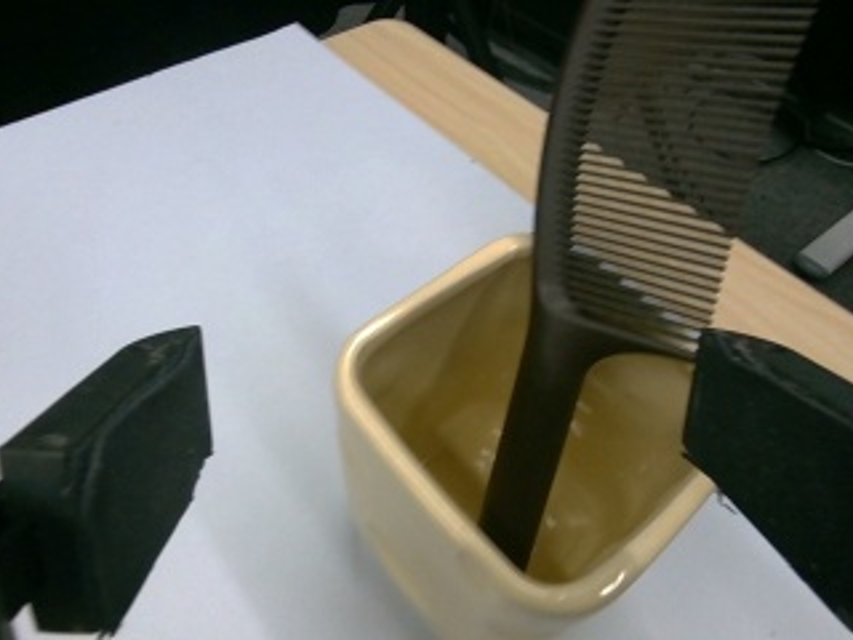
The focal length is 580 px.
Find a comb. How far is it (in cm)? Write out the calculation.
Location: (675, 70)
Opposite edges: (537, 242), (714, 301)
Size in pixels = sqrt((714 - 537)**2 + (301 - 242)**2) = 187 px
Physical size ~ 4.0 cm
Distance = focal length * physical size / size in pixels = 580 * 4.0 / 187 = 12.4 cm
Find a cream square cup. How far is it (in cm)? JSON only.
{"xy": [430, 364], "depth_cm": 18.6}
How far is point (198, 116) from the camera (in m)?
0.373
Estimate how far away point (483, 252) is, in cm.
16.0
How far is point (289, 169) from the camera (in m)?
0.346
